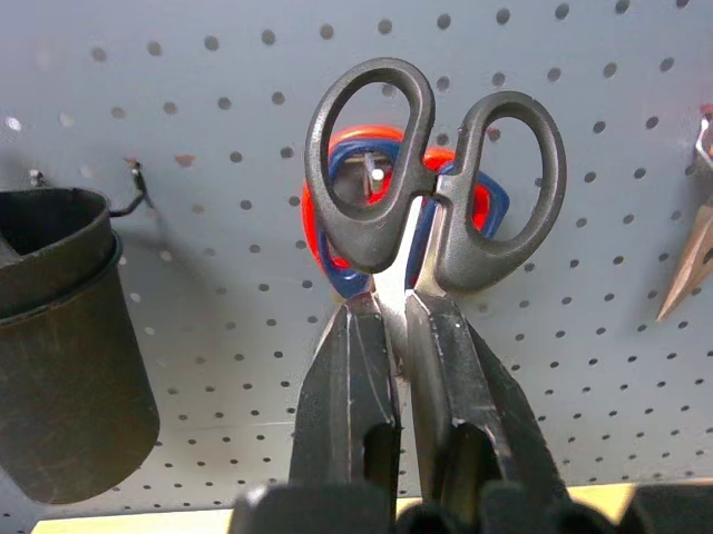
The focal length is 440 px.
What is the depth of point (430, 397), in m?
0.07
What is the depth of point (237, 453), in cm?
31.2
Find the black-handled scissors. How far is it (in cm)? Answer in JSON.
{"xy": [435, 179], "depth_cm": 10.1}
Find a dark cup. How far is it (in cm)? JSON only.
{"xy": [56, 368], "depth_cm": 15.3}
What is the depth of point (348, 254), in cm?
9.9
